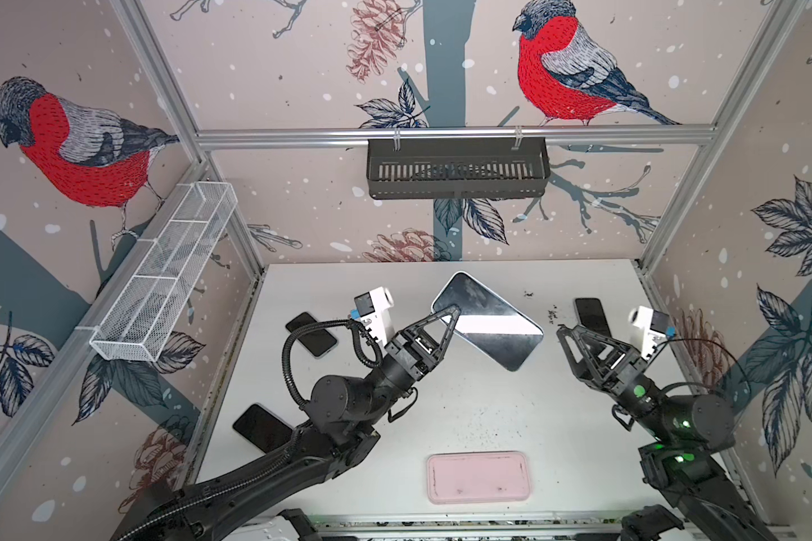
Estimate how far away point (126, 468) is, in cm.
76.7
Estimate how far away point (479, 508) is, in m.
0.802
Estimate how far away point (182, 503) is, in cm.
43.0
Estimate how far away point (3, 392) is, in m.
0.549
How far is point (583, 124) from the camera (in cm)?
98.3
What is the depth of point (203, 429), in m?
0.965
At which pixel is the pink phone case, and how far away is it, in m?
(467, 476), 0.818 m
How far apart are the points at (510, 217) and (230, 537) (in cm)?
98.8
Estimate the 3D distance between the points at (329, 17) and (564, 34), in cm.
47.7
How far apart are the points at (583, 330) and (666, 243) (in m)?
0.814
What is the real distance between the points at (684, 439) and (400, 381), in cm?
37.8
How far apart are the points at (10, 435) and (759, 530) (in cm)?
93.9
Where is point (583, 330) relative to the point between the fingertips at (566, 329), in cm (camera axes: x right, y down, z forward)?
1.1, -0.1, -3.9
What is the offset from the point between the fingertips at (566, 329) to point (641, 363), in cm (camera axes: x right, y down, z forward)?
8.3, 4.2, -5.7
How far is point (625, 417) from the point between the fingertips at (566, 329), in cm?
15.2
